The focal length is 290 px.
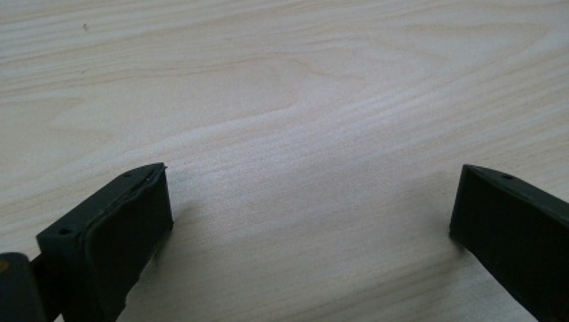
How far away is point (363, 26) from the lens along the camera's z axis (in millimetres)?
141

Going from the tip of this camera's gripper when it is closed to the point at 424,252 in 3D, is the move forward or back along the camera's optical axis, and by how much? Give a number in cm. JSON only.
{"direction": "back", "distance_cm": 1.9}

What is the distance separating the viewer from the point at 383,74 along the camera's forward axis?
128 millimetres

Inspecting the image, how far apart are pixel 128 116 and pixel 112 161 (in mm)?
21

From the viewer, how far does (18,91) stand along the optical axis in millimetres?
124

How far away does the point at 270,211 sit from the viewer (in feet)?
0.331

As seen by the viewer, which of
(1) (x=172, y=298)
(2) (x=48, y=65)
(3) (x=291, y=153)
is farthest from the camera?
(2) (x=48, y=65)

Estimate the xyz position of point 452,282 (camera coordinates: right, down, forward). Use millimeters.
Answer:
(53, 38, 91)

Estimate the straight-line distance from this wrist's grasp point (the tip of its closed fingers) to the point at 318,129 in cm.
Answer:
2.0

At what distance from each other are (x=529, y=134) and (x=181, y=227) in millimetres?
136

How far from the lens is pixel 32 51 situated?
134 millimetres

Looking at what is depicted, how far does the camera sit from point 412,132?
0.115 m

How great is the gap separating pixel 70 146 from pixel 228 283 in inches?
3.23

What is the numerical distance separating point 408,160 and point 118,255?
9.7 centimetres

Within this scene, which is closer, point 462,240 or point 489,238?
point 489,238

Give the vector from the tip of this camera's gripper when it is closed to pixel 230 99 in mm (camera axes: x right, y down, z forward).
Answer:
(-32, -33, 8)

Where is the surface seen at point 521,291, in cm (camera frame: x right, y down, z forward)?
(5.1, 2.8, 6.3)

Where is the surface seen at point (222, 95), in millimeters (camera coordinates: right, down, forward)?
(-26, -28, 123)

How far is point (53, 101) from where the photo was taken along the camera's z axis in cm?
12.2

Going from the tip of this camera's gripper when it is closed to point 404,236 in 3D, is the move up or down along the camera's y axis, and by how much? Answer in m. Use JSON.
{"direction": "down", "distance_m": 0.018}

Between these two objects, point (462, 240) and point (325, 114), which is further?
point (325, 114)

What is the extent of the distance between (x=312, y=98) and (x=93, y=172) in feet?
0.292

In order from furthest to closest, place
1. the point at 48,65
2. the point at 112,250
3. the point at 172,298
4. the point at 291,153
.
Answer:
the point at 48,65 → the point at 291,153 → the point at 172,298 → the point at 112,250

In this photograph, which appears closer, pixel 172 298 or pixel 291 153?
pixel 172 298

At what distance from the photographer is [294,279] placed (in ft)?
0.299

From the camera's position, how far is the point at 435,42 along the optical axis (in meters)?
0.136

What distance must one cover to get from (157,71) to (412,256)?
126 mm
